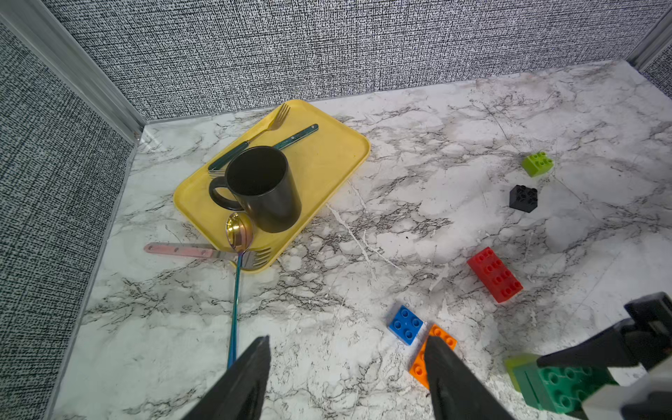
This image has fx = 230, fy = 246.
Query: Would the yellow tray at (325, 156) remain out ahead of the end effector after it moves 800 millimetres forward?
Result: No
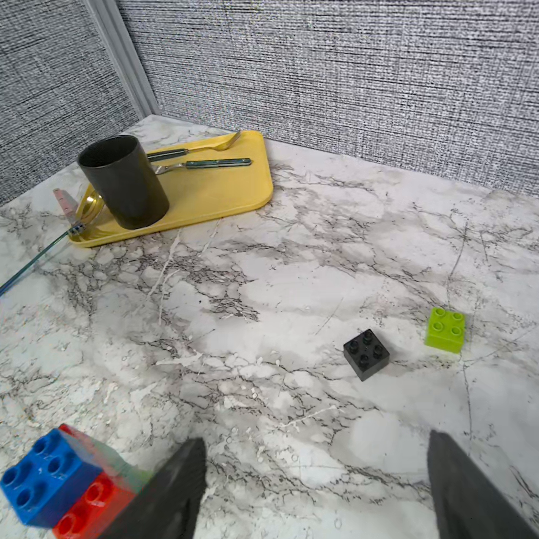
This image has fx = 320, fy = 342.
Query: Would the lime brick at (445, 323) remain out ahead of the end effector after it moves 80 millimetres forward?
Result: Yes
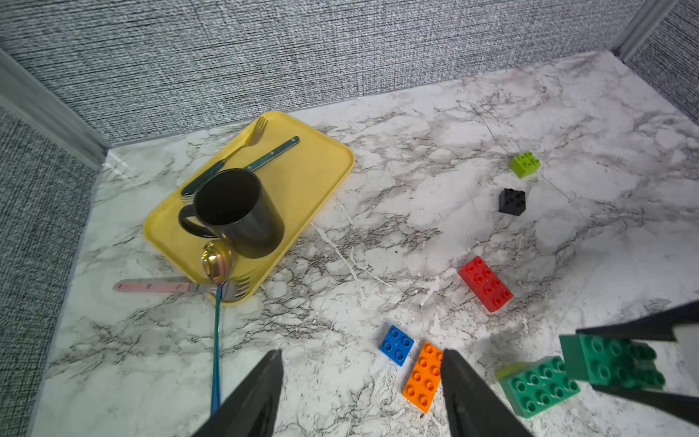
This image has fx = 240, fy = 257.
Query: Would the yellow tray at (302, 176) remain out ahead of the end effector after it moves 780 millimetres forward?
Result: No
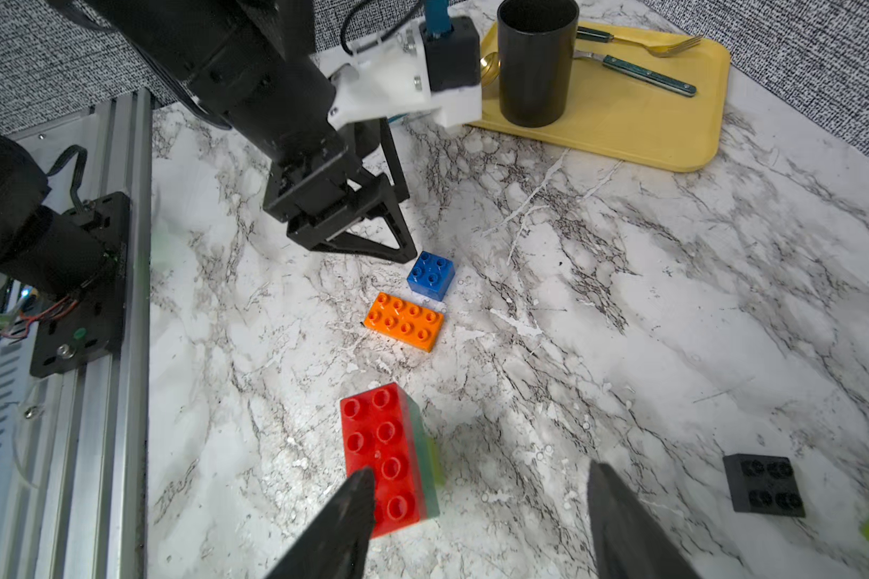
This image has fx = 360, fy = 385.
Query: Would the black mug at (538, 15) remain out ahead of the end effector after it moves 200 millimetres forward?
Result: Yes
